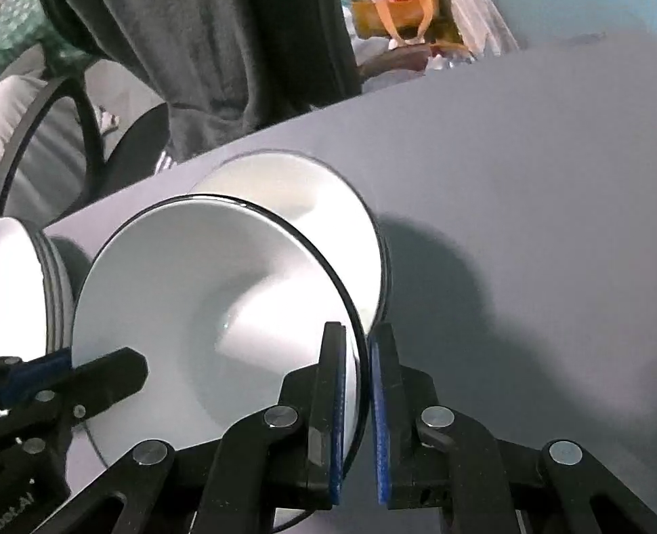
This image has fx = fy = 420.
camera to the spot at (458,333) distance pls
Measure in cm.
22.0 cm
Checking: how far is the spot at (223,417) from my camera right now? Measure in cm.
15.7 cm
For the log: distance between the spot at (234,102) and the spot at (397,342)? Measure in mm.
340 mm
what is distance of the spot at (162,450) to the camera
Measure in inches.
2.9 in
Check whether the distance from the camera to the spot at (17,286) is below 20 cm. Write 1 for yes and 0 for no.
0
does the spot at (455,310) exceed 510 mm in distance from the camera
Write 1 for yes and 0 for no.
0
